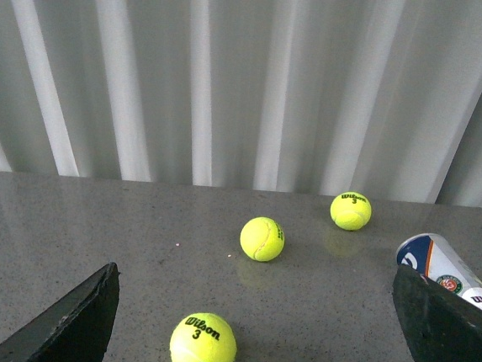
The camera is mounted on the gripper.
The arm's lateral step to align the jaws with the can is twenty-four centimetres to the right.
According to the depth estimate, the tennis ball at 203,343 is thirty-three centimetres from the camera.
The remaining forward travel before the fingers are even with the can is twenty-five centimetres.
